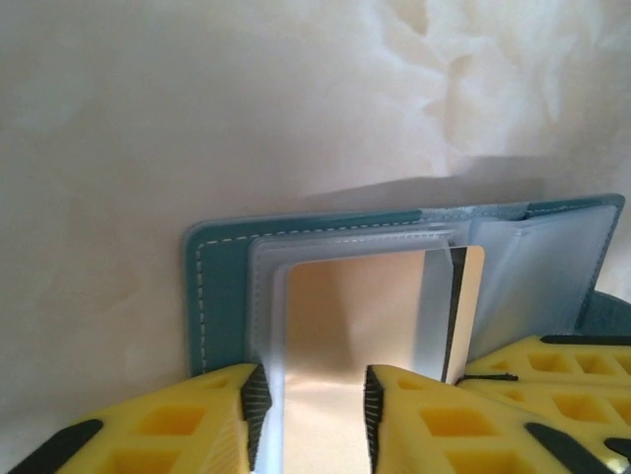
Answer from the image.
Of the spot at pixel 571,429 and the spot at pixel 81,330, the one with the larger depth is the spot at pixel 571,429.
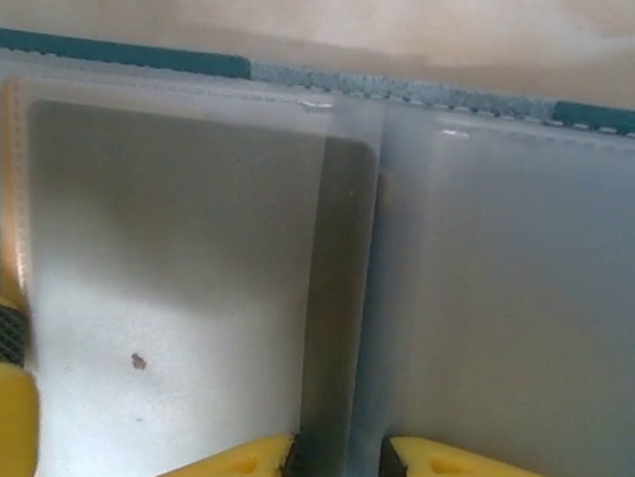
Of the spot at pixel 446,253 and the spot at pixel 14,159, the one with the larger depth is the spot at pixel 14,159.
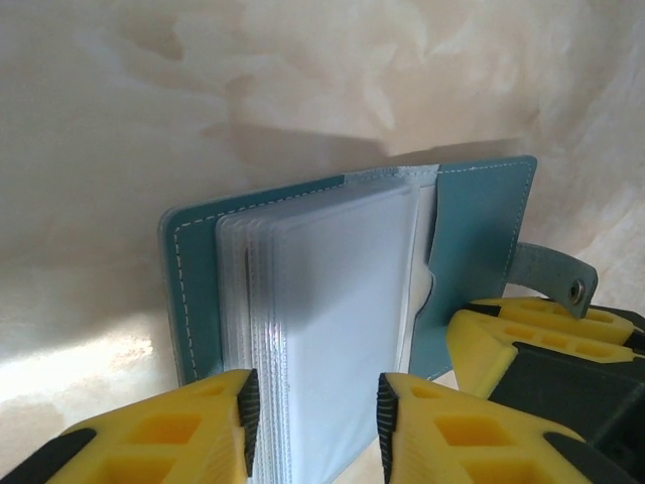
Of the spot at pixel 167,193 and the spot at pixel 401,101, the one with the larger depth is the spot at pixel 401,101.
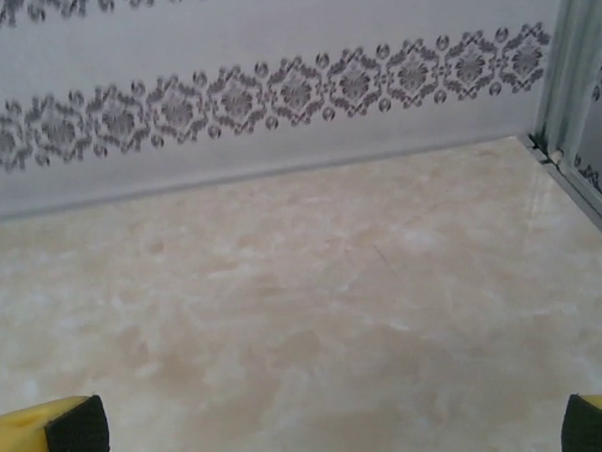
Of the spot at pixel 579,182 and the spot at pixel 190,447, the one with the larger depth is the spot at pixel 579,182.
